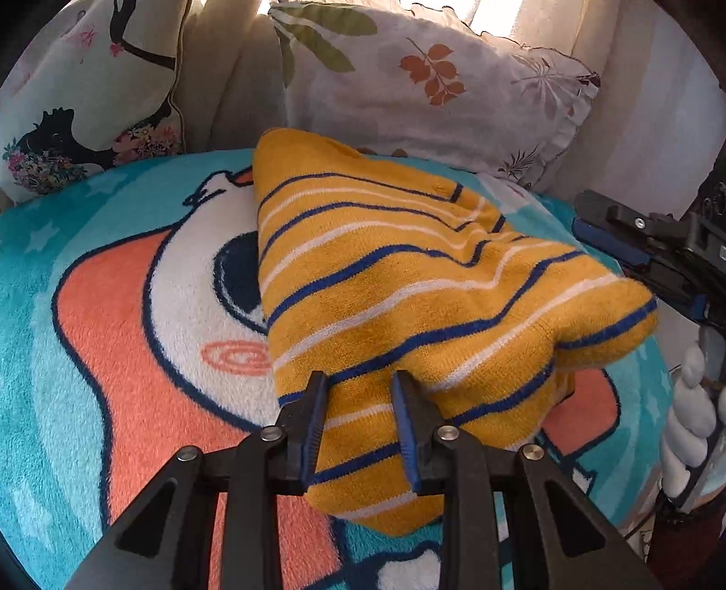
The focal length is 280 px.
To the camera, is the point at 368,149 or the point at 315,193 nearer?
the point at 315,193

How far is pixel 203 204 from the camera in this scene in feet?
0.700

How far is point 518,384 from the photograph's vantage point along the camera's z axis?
0.096 metres

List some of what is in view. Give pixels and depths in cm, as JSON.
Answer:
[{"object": "striped yellow sweater", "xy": [409, 291], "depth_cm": 11.7}]

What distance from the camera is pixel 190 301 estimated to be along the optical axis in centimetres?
15.8

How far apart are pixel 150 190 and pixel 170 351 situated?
194mm

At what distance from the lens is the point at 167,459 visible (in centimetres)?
10.0

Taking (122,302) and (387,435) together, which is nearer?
(387,435)

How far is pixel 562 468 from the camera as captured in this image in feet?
0.473

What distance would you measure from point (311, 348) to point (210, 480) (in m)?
0.072

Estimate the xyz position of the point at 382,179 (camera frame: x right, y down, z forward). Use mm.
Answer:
(16, -90, 207)

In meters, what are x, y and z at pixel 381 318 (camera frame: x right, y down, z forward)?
(0.008, 0.010, 0.117)

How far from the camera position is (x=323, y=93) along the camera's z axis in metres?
0.259

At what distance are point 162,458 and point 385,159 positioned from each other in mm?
372

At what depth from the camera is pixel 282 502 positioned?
107mm

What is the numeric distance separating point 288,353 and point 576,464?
0.234 meters

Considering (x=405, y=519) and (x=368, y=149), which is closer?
(x=405, y=519)

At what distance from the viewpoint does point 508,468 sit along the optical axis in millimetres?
61
